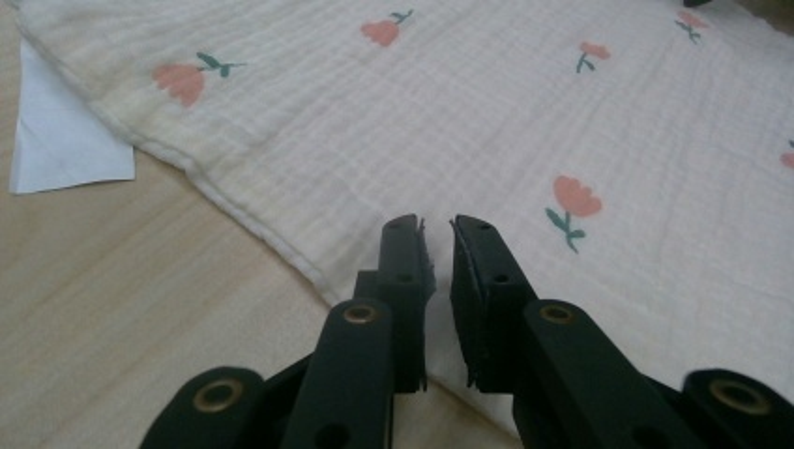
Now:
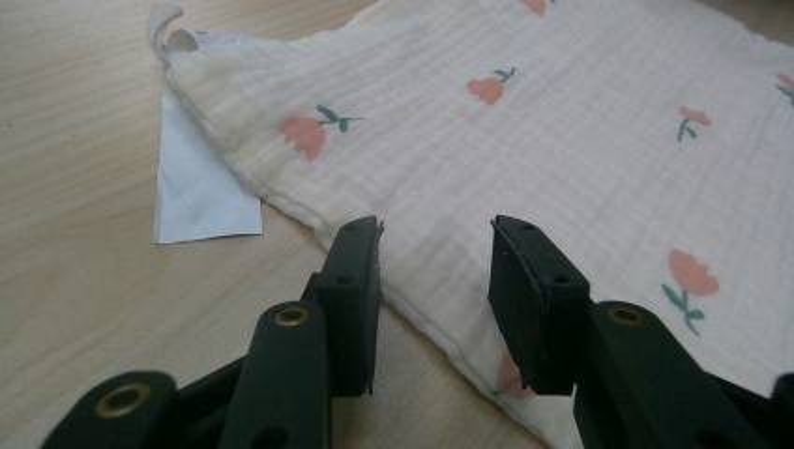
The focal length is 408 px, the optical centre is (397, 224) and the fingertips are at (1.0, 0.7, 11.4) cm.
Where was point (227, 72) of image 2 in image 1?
[88, 17]
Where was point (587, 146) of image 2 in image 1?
[481, 82]
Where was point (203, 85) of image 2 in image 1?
[57, 29]
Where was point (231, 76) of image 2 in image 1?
[94, 21]
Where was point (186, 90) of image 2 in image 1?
[36, 34]
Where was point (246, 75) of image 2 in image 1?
[112, 21]
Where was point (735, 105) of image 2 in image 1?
[635, 40]
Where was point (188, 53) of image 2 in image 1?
out of view
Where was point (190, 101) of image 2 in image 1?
[43, 46]
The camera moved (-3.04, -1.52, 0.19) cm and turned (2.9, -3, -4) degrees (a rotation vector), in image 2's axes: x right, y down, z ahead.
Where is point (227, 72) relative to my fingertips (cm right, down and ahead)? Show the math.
Match in image 1: (88, 17)
Lens distortion: small
Corrected for the turn = (88, 17) rotated by (-2.9, 3, 4) degrees = (141, 30)
Parallax in x = 141 − 227 = -86 px
Pixels from centre = 141 − 397 = -256 px
Depth = (focal length × move right − pixels from centre × move ahead) ÷ parallax = (408 × (-3.04) − (-256) × 0.19) ÷ (-86) = (-1240.32 − (-48.64)) ÷ (-86) = -1191.68 ÷ (-86) = 13.9 cm
Right of the camera = (x − centre x) × depth ÷ focal length = (227 − 397) × 13.9 ÷ 408 = -5.8 cm
Down from the camera = (y − centre y) × depth ÷ focal length = (72 − 224) × 13.9 ÷ 408 = -5.2 cm
Offset = (right, down, depth) − fingertips = (-5.8, -5.2, 13.9) − (1.0, 0.7, 11.4) = (-6.8, -5.9, 2.5) cm
Would closing now pinch that exact spot? no
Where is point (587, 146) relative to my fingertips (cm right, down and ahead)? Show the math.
Match in image 1: (481, 82)
Lens distortion: small
Corrected for the turn = (481, 82) rotated by (-2.9, 3, 4) degrees = (511, 110)
Parallax in x = 511 − 587 = -76 px
Pixels from centre = 511 − 397 = 114 px
Depth = (focal length × move right − pixels from centre × move ahead) ÷ parallax = (408 × (-3.04) − 114 × 0.19) ÷ (-76) = (-1240.32 − 21.66) ÷ (-76) = -1261.98 ÷ (-76) = 16.6 cm
Right of the camera = (x − centre x) × depth ÷ focal length = (587 − 397) × 16.6 ÷ 408 = 7.7 cm
Down from the camera = (y − centre y) × depth ÷ focal length = (146 − 224) × 16.6 ÷ 408 = -3.2 cm
Offset = (right, down, depth) − fingertips = (7.7, -3.2, 16.6) − (1.0, 0.7, 11.4) = (6.7, -3.9, 5.2) cm
Would closing now pinch that exact spot? no
